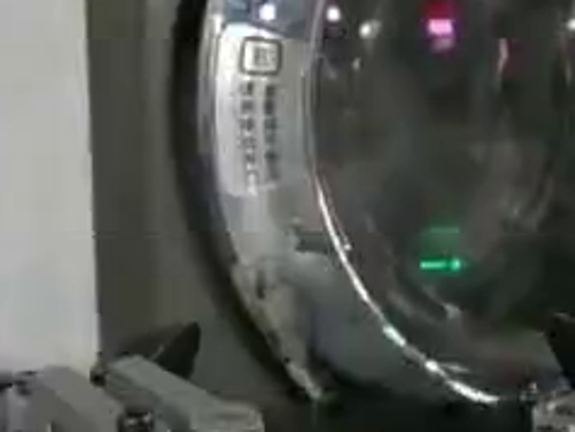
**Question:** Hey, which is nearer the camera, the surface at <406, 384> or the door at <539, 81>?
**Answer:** surface at <406, 384>

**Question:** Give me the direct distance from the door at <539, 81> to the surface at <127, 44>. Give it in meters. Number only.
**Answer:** 0.319

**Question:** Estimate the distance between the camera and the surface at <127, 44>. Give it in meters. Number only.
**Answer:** 0.517

